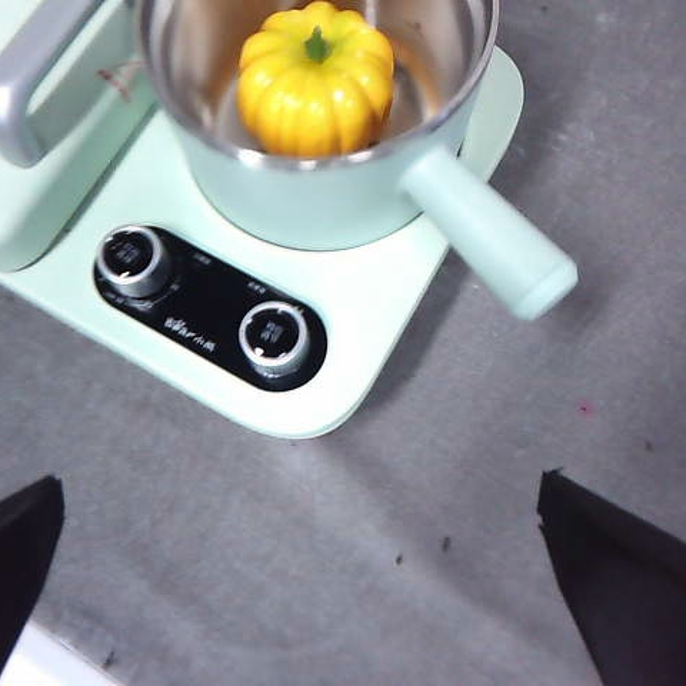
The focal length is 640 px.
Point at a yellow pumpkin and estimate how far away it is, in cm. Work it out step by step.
Pixel: (315, 82)
Edge pixels: (239, 76), (392, 82)
Span in the image = sqrt((392 - 239)^2 + (82 - 76)^2) = 153 px
True span ≈ 7.4 cm
Depth = focal length * true span / span in the image = 640 * 7.4 / 153 = 31.0 cm
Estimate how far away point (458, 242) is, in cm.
27.6
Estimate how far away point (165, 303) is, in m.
0.334
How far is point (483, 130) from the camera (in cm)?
35.5
